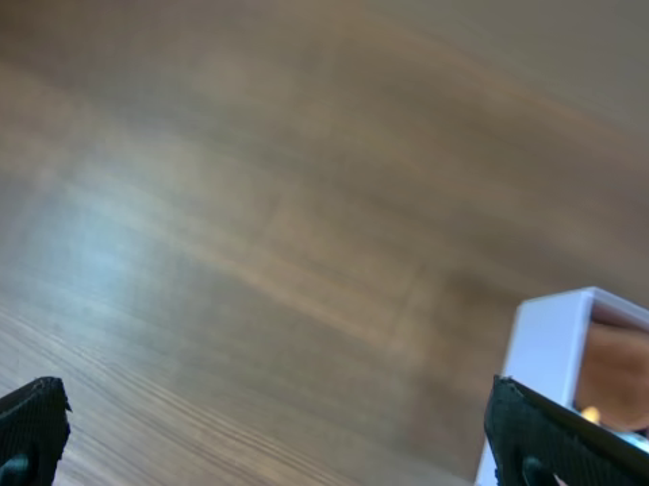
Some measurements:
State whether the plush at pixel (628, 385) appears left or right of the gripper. The plush at pixel (628, 385)? right.
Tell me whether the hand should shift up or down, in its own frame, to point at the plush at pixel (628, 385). Go down.
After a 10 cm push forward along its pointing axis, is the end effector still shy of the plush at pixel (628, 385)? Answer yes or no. Yes
